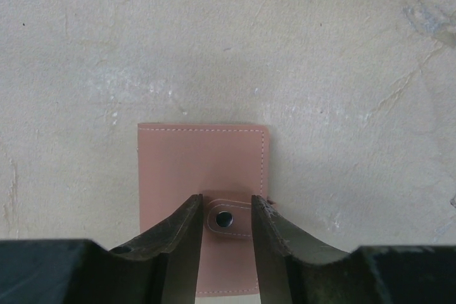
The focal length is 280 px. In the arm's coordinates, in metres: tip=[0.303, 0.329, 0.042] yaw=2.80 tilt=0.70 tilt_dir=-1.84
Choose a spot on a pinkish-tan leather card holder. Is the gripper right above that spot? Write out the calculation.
Pinkish-tan leather card holder: pixel (206, 159)
Spot straight below the gripper: (228, 201)
Error right in the image ≈ -0.013 m
Error up in the image ≈ 0.023 m
Image right, in the arm's axes = (cos(yaw), sin(yaw)) = (cos(2.80), sin(2.80)) = (-0.942, 0.335)
Image up, in the arm's axes = (-sin(yaw), cos(yaw)) = (-0.335, -0.942)
Move = error right * image right + error up * image up = -0.013 * (-0.942, 0.335) + 0.023 * (-0.335, -0.942) = (0.005, -0.026) m
New position = tip + move = (0.303, 0.329) + (0.005, -0.026) = (0.308, 0.303) m
Length of the move = sqrt(0.005^2 + (-0.026)^2) = 0.026 m
Lined up (within 0.02 m)? 0.026 >= 0.02, so no
